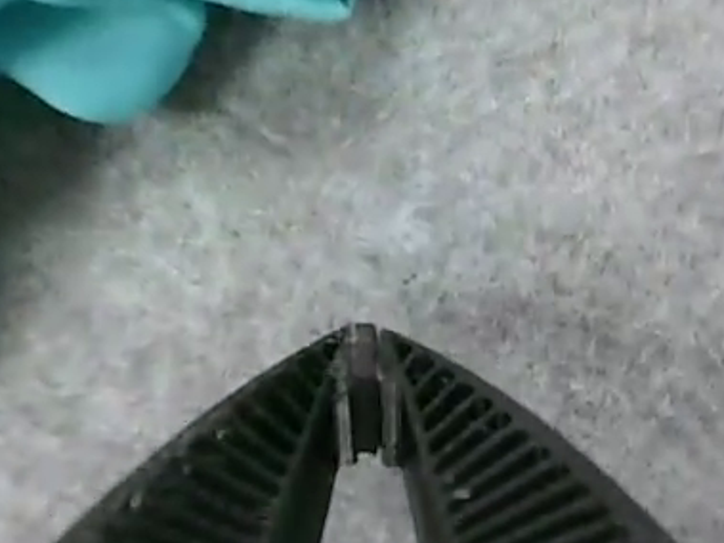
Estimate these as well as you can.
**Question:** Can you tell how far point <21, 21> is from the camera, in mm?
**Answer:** Approximately 116 mm

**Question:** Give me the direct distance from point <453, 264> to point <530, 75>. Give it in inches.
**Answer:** Approximately 1.4 in

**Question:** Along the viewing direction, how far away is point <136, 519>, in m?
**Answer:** Approximately 0.091 m

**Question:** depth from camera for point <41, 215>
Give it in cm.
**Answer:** Approximately 14.4 cm

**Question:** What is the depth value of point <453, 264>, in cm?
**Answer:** Approximately 14.6 cm

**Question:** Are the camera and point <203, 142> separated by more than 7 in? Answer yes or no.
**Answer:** No

